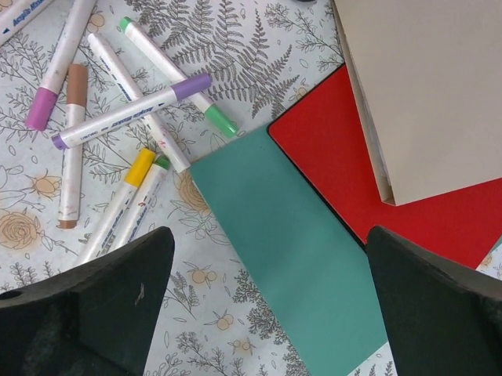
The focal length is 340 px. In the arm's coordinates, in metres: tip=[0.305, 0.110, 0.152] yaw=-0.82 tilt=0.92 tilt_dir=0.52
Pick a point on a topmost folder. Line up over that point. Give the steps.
Topmost folder: pixel (469, 86)
Going straight down, the gripper lands at: (221, 215)
Gap right in the picture ≈ 0.237 m
Gap up in the picture ≈ 0.122 m
Picture right, in the arm's axes = (cos(yaw), sin(yaw)) = (cos(-0.82), sin(-0.82)) = (0.682, -0.731)
Picture up, in the arm's axes = (-sin(yaw), cos(yaw)) = (0.731, 0.682)
Move = gap right × picture right + gap up × picture up = 0.237 × (0.682, -0.731) + 0.122 × (0.731, 0.682) = (0.251, -0.090) m
Goal = tip + move = (0.305, 0.110) + (0.251, -0.090) = (0.556, 0.020) m
Distance to move = √(0.251² + (-0.090)²) = 0.267 m
Lined up before the move (within 0.02 m)? 0.267 ≥ 0.02, so no
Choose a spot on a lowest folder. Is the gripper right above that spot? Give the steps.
Lowest folder: pixel (289, 243)
Going straight down, the gripper lands at: (221, 215)
Gap right in the picture ≈ 0.060 m
Gap up in the picture ≈ -0.026 m
Picture right, in the arm's axes = (cos(yaw), sin(yaw)) = (cos(-0.82), sin(-0.82)) = (0.682, -0.731)
Picture up, in the arm's axes = (-sin(yaw), cos(yaw)) = (0.731, 0.682)
Move = gap right × picture right + gap up × picture up = 0.060 × (0.682, -0.731) + (-0.026) × (0.731, 0.682) = (0.022, -0.062) m
Goal = tip + move = (0.305, 0.110) + (0.022, -0.062) = (0.327, 0.048) m
Distance to move = √(0.022² + (-0.062)²) = 0.066 m
Lined up (within 0.02 m)? 0.066 ≥ 0.02, so no
